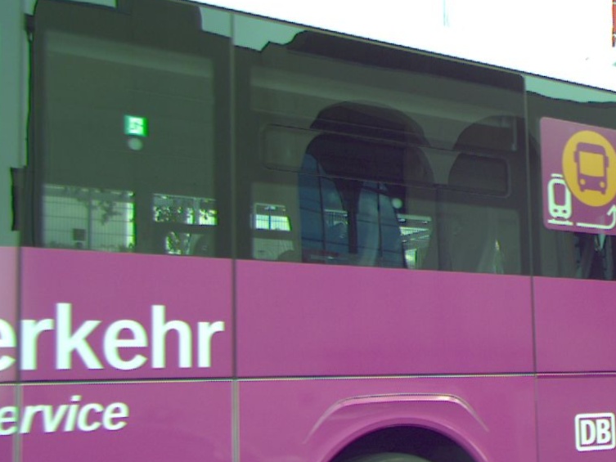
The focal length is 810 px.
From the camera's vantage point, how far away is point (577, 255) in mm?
4674

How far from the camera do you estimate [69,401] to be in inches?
137

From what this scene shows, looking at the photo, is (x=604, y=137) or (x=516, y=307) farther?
(x=604, y=137)

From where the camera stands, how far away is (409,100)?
4.41 metres

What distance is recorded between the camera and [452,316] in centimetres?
415

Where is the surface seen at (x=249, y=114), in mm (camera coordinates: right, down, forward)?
(-245, -501, 3876)

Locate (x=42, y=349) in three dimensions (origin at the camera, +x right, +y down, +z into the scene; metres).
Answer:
(-1.04, 0.46, 3.48)

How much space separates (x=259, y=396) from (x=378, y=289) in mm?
786

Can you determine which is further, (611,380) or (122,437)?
(611,380)

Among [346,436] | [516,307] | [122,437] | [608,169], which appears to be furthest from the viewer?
[608,169]

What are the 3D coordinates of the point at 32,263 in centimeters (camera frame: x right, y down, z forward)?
(-108, 14, 355)

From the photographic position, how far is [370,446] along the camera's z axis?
416cm

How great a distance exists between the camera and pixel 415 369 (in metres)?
4.05

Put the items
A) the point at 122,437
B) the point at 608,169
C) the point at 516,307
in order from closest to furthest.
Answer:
the point at 122,437, the point at 516,307, the point at 608,169

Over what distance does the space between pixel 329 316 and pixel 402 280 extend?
1.41ft

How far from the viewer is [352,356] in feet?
12.9

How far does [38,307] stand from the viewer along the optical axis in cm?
353

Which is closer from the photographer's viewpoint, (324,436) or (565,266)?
(324,436)

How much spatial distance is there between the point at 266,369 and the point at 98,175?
2.53 metres

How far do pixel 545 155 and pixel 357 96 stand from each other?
1126 millimetres

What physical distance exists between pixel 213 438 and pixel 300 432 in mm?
390

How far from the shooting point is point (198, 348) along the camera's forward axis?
12.1ft

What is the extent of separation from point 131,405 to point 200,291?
1.80 feet
